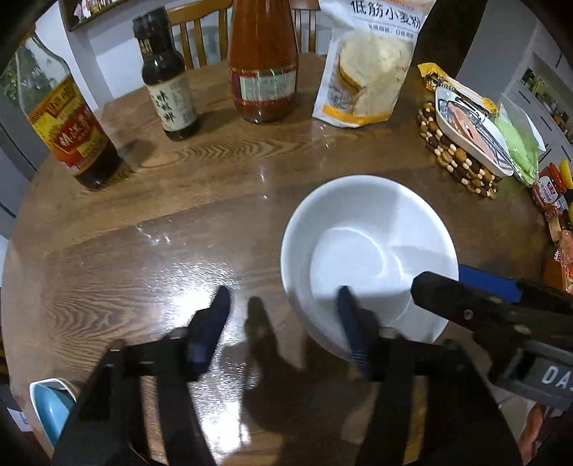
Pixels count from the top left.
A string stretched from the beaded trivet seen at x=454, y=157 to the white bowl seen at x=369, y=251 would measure 0.183 m.
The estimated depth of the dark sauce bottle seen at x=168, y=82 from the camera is 0.145 m.
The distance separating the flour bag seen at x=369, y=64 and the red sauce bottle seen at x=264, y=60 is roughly 0.098 m.
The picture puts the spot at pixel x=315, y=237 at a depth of 0.149 m.
